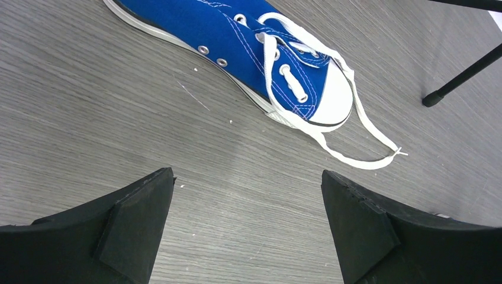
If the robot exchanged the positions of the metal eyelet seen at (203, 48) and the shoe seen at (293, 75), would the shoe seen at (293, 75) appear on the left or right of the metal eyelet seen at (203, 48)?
left
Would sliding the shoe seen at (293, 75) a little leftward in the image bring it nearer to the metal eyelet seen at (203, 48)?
yes
